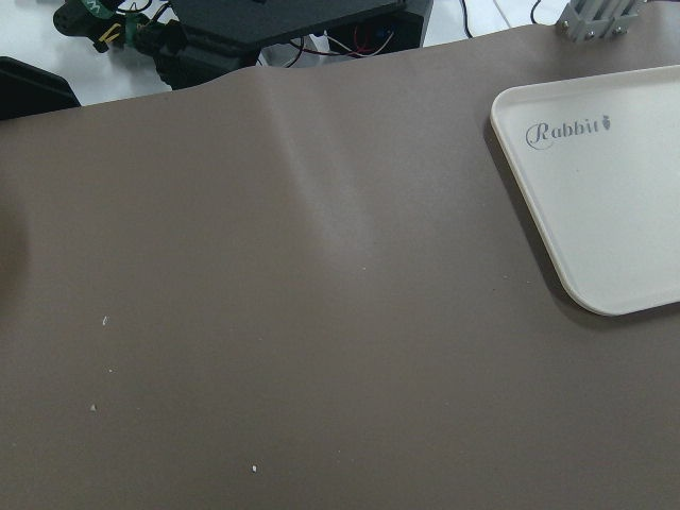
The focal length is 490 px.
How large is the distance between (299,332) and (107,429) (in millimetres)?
139

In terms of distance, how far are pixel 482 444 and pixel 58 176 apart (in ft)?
1.244

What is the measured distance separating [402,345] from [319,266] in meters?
0.086

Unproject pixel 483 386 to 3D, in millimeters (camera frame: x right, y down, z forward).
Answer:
(100, 90, 345)

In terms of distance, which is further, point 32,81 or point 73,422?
point 32,81

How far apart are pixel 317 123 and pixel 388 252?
0.136 meters

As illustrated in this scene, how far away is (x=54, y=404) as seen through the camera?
32.4 cm

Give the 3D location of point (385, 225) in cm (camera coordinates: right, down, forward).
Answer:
(3.6, -2.6, 39.5)

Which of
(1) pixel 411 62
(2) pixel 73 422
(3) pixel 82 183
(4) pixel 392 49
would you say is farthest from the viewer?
(4) pixel 392 49

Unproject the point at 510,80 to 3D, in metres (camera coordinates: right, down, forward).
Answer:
(0.161, -0.169, 0.469)

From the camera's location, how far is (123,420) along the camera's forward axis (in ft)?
1.058

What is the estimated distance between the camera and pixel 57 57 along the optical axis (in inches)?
23.09

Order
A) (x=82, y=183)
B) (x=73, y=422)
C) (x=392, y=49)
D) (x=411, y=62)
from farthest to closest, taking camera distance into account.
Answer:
(x=392, y=49)
(x=411, y=62)
(x=82, y=183)
(x=73, y=422)

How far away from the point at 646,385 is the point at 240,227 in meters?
0.320

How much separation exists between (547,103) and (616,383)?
0.255 metres

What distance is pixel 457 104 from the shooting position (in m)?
0.453

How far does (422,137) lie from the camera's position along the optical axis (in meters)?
0.434

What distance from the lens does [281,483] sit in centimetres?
31.2

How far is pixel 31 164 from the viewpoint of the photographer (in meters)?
0.401

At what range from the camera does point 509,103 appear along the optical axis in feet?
1.481

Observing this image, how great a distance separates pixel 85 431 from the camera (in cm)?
31.8

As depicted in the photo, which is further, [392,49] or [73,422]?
[392,49]

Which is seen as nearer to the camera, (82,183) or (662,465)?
(662,465)
